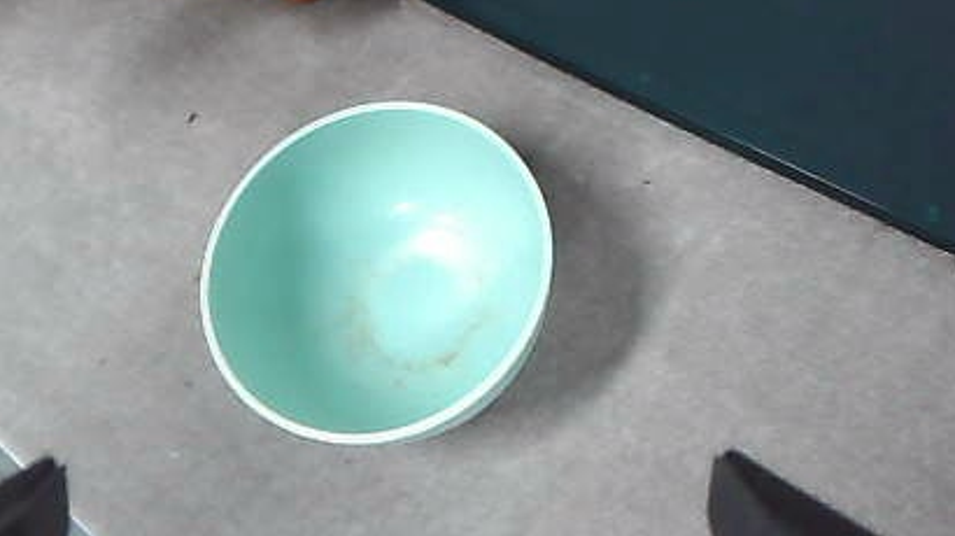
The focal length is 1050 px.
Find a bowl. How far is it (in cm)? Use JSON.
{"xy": [378, 257], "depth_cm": 40.0}
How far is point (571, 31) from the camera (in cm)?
41.3
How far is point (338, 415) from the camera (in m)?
0.355
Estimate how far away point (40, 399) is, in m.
0.421
